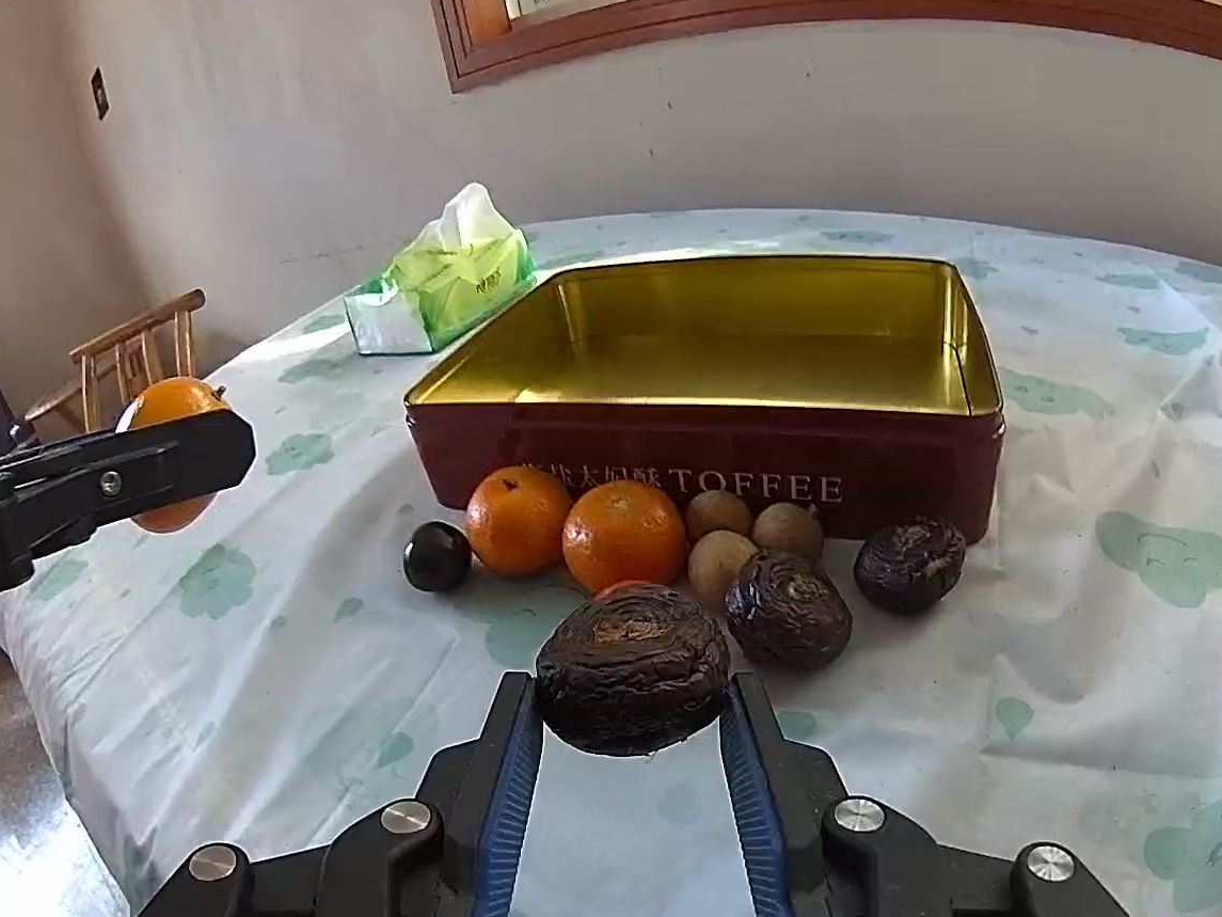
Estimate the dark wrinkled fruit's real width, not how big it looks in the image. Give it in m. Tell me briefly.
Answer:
Just about 0.035 meters.
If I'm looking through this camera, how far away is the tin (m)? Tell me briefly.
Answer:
About 0.205 meters from the camera.
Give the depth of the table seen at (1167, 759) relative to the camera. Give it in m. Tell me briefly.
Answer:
Around 0.127 meters.
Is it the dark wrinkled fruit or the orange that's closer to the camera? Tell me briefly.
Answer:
It looks like the dark wrinkled fruit is nearer.
